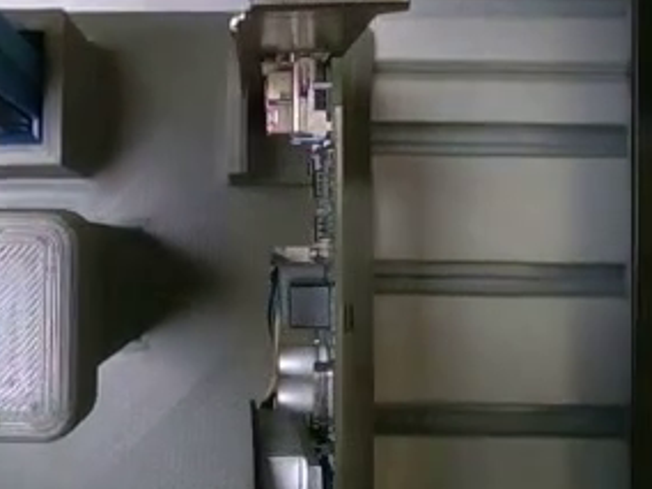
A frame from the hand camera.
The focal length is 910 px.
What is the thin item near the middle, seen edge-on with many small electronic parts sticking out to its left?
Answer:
A circuit board
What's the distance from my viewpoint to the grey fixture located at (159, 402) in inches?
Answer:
9.8in
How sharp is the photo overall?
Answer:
The photo is somewhat soft and blurry, with fine details hard to make out.
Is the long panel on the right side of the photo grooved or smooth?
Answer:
Grooved
